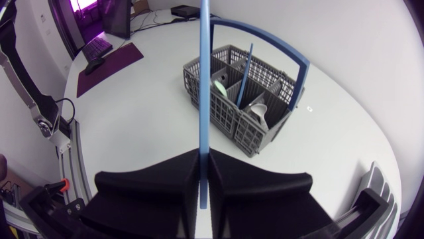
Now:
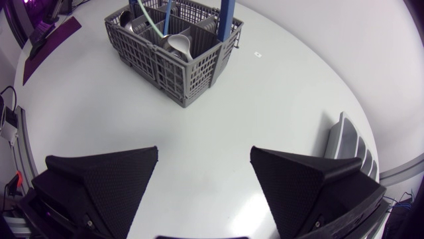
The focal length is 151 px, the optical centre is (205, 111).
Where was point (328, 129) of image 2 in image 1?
[360, 177]
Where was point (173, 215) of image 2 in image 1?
out of view
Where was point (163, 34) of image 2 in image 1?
[239, 94]
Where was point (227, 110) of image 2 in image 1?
[283, 161]
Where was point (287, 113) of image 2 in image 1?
[329, 164]
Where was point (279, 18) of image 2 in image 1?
[327, 67]
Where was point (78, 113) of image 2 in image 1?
[147, 146]
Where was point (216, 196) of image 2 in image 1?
hidden
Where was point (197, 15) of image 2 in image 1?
[265, 74]
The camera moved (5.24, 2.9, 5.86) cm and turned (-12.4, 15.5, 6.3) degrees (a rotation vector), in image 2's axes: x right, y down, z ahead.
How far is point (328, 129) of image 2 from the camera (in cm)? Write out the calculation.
Match in image 1: (360, 177)
Lens distortion: too large to triangulate
Depth by eye ~ 29.2 cm
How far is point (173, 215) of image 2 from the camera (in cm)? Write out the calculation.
Match in image 1: out of view, so can't triangulate
Depth by eye ~ 18.8 cm
